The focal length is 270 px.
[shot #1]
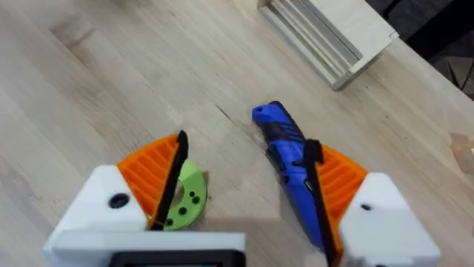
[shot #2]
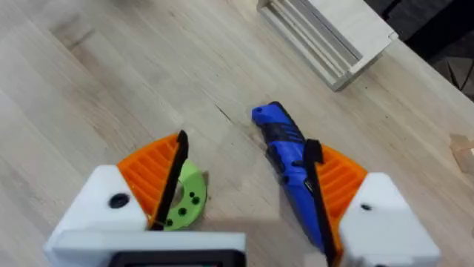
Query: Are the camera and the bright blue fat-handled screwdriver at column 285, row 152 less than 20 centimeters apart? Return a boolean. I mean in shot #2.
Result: False
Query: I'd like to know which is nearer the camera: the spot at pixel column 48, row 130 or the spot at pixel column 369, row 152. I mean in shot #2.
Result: spot at pixel column 48, row 130
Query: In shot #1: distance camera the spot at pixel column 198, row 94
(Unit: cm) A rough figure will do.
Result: 38
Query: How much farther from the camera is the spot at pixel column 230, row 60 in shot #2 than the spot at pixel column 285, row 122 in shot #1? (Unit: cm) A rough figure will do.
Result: 5
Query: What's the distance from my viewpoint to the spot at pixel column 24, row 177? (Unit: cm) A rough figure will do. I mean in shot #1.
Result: 32
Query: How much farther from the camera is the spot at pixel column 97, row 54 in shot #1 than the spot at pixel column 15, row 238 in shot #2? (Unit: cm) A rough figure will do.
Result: 8
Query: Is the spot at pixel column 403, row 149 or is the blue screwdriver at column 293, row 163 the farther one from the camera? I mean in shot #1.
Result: spot at pixel column 403, row 149
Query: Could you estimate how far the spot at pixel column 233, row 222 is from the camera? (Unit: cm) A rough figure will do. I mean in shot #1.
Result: 33
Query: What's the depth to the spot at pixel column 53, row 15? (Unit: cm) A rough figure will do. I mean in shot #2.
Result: 38
